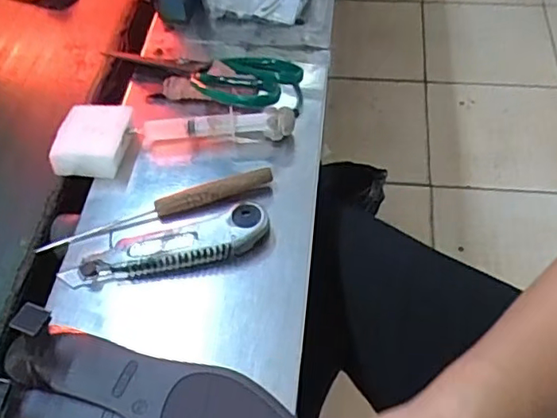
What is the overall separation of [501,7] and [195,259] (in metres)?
1.860

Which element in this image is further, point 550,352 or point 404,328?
point 404,328

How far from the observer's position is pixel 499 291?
547 millimetres

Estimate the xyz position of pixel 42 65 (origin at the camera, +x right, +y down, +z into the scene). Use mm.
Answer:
(-269, -163, 678)

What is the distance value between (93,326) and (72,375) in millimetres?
44

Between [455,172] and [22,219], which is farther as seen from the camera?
[455,172]

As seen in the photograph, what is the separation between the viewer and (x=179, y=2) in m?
0.654

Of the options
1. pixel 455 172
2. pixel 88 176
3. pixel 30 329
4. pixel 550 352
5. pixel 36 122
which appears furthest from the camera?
pixel 455 172

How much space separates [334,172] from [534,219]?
725 mm

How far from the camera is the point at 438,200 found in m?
1.505

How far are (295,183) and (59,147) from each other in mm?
207

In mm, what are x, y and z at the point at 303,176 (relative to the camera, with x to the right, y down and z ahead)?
(23, -29, 536)

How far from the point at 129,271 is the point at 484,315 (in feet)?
1.080

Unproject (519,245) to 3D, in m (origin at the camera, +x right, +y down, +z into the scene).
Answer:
(0.579, 0.087, 1.412)

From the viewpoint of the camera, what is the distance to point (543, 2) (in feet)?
6.563

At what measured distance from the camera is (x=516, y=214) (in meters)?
1.469

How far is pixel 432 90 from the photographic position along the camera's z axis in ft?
5.794

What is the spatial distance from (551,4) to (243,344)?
1995 mm

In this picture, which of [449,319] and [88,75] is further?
[88,75]

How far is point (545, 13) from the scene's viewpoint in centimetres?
195.2

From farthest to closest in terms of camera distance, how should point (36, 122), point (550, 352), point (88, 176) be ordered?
point (36, 122) > point (88, 176) > point (550, 352)

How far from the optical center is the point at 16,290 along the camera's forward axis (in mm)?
487

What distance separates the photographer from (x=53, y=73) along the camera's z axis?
26.24 inches
